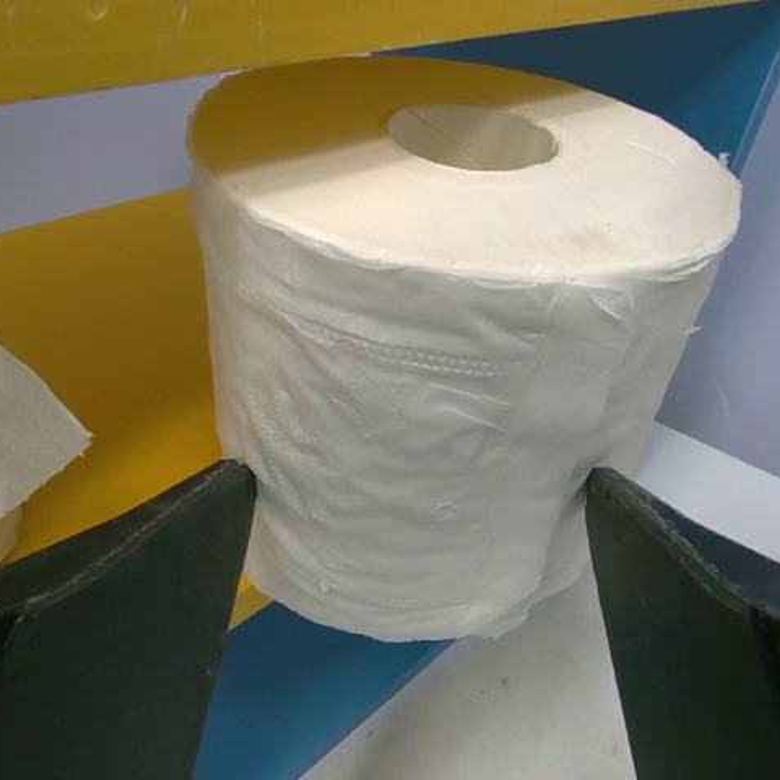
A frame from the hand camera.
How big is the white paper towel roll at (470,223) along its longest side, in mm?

132 mm.

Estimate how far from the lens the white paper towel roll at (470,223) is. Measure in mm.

111 mm.

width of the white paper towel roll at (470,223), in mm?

87 mm.

